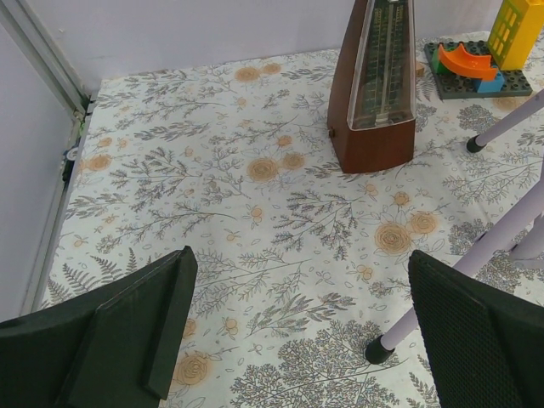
Q1. Say which is more distant from the camera: the surface at x=367, y=258 or the surface at x=365, y=354.
A1. That's the surface at x=367, y=258.

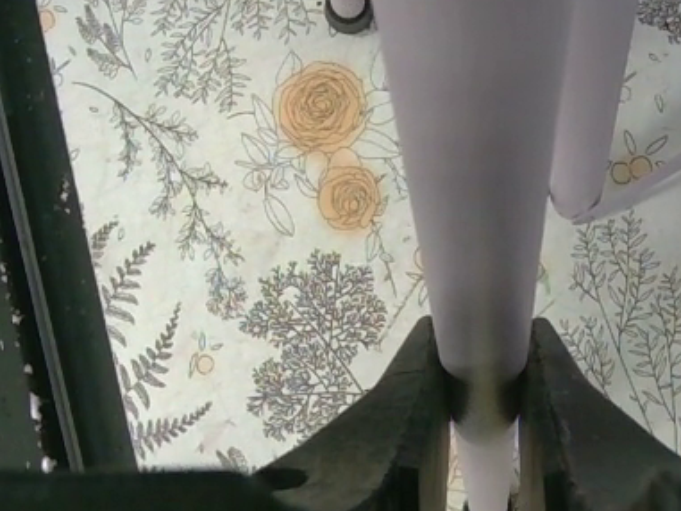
Q2. Say which is more distant from the camera: the surface at x=109, y=284 or the surface at x=419, y=100.
A2. That's the surface at x=109, y=284.

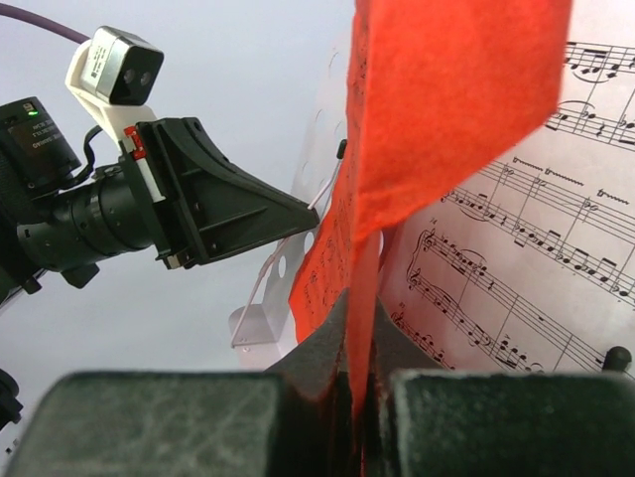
Q3. Say which is more distant from the camera: the surface at x=112, y=187 or the surface at x=563, y=284.
A3. That's the surface at x=112, y=187.

